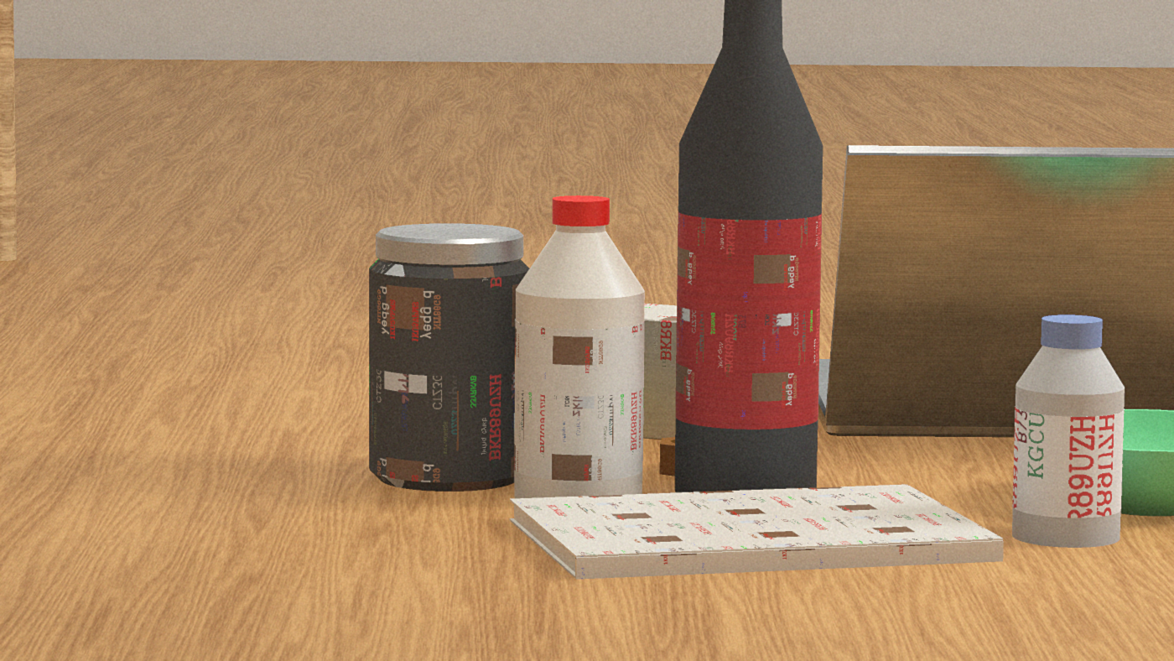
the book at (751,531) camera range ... 178 cm
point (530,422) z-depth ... 189 cm
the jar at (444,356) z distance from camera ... 192 cm
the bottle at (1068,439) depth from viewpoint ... 179 cm
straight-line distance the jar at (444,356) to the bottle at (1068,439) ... 34 cm
